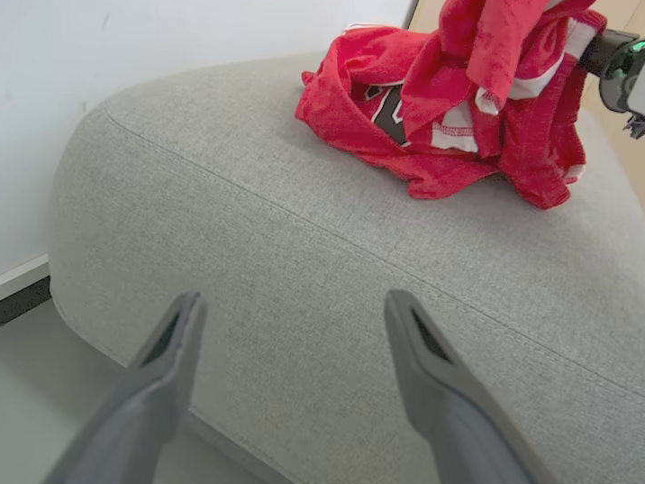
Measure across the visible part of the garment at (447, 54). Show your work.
Actual size ≈ 17.7 cm
Endpoints: (336, 38), (586, 75)
Apparent size = sqrt((586 - 336)^2 + (75 - 38)^2) = 253 px
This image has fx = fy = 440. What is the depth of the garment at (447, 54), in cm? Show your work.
Distance from the camera = focal length * actual size / apparent size = 440 * 17.7 / 253 = 30.8 cm
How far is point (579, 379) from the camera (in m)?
0.263
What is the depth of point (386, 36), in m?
0.334
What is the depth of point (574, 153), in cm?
32.3
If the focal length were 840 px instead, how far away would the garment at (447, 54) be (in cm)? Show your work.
Distance from the camera = focal length * actual size / apparent size = 840 * 17.7 / 253 = 58.8 cm
